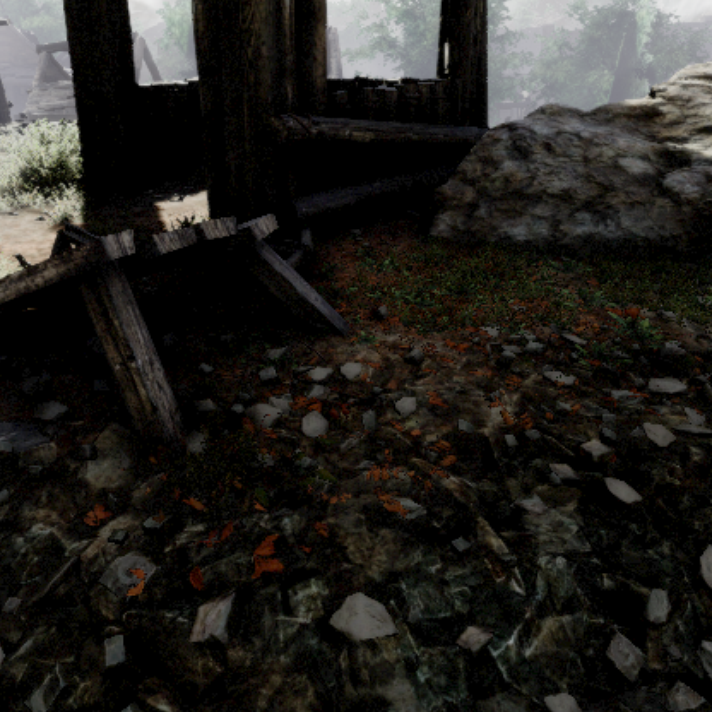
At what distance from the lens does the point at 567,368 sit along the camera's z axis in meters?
2.87

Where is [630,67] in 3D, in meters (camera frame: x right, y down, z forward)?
(14.96, -15.99, 30.85)

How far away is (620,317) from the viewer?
3.41 meters

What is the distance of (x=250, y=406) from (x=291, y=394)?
0.68 ft

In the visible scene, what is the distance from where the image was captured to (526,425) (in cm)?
244

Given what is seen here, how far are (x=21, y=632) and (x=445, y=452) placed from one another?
160 cm

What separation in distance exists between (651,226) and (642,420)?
7.80ft

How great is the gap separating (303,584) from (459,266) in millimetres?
2593

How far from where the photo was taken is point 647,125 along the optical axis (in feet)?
16.7

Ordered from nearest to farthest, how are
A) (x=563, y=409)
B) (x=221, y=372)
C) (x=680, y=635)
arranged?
1. (x=680, y=635)
2. (x=563, y=409)
3. (x=221, y=372)

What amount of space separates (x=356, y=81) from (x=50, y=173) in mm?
4459

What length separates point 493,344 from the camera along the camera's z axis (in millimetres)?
3058

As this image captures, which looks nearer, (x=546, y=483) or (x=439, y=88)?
(x=546, y=483)

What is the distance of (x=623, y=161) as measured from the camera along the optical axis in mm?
4669

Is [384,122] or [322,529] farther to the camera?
[384,122]

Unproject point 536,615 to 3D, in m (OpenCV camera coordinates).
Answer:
(0.53, 0.77, 1.79)

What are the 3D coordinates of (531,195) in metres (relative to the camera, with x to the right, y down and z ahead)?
(1.42, -1.34, 4.62)

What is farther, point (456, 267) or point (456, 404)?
point (456, 267)

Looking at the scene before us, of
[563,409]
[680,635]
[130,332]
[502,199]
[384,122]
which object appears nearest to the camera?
[680,635]

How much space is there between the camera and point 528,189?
4640 mm

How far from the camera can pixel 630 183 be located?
4.55m

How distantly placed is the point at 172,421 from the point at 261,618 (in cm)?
87

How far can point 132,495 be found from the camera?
2050 millimetres
